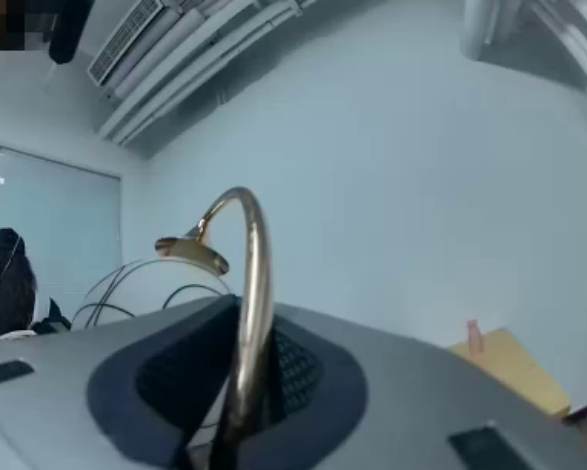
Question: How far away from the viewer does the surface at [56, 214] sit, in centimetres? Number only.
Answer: 122.8

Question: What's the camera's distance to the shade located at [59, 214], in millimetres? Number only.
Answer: 1250

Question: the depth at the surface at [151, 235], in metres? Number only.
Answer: 1.893

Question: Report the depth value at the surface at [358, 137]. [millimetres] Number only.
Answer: 1238

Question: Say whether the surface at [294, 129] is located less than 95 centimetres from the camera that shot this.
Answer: No

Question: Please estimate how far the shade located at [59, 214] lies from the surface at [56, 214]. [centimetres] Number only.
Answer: 2.5

